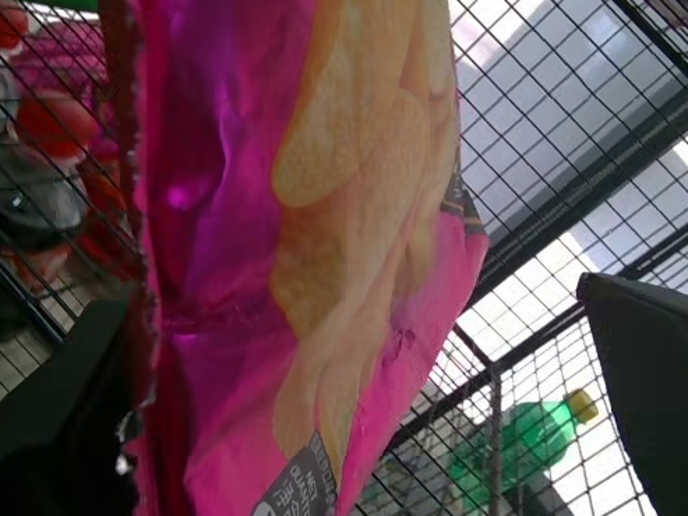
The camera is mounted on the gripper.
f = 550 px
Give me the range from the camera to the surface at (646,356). ~8.2 cm
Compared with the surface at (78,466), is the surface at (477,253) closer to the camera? No
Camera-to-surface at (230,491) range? ~6.6 cm
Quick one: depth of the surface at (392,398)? ~12.9 cm
